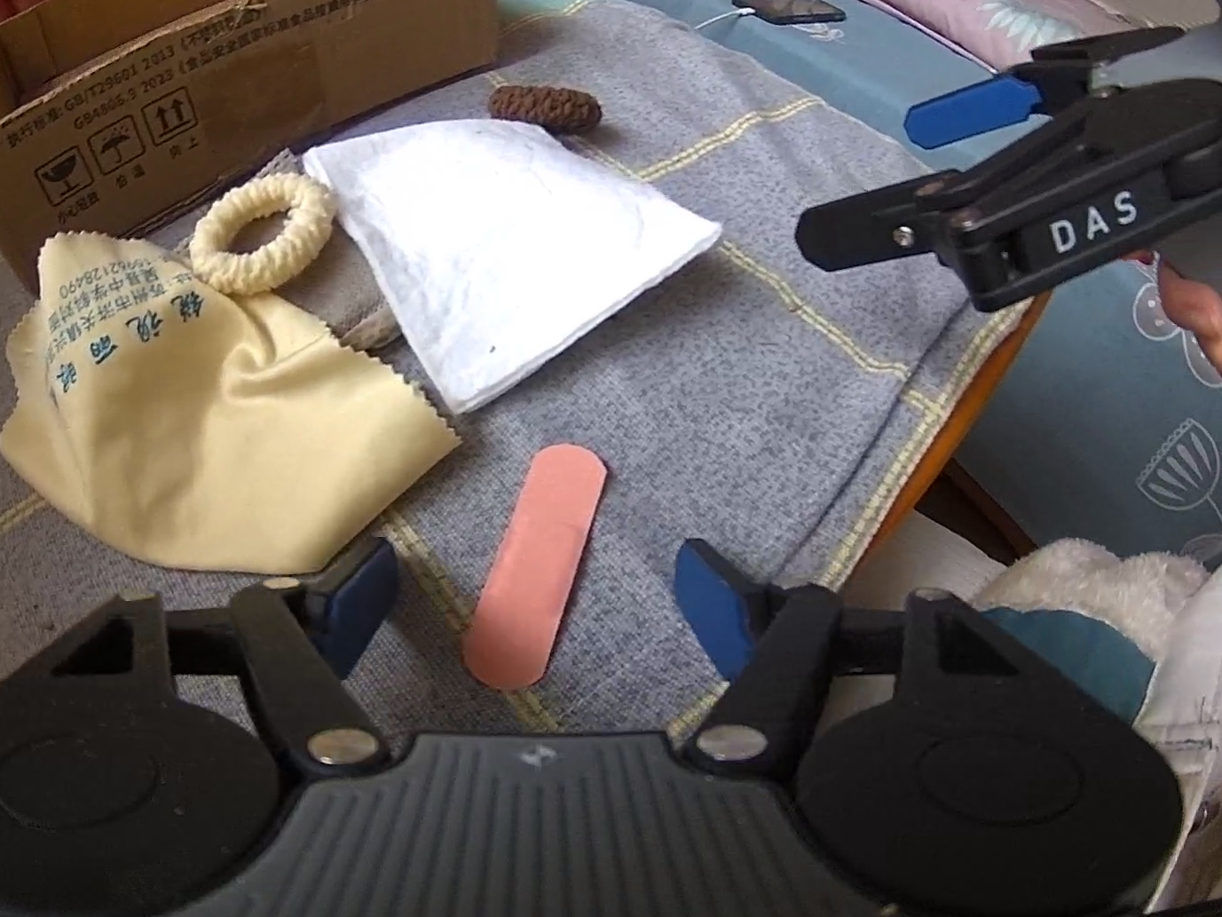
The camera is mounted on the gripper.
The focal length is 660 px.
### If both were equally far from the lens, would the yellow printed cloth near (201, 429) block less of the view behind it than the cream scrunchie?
no

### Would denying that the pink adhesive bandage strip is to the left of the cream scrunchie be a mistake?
no

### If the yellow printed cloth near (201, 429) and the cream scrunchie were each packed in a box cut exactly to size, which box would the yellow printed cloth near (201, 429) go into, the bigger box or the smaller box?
the bigger box

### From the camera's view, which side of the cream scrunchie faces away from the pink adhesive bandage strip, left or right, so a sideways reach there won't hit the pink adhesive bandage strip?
left

